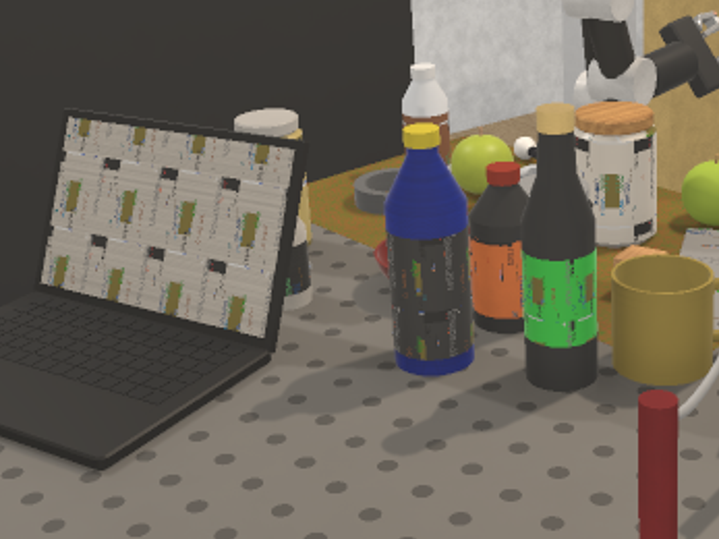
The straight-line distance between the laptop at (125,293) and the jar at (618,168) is 0.5 m.
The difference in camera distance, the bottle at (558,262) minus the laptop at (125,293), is -0.2 m.
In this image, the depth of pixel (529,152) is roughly 1.6 m.
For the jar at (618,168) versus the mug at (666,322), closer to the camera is the mug.
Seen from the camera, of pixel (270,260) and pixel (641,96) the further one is pixel (641,96).
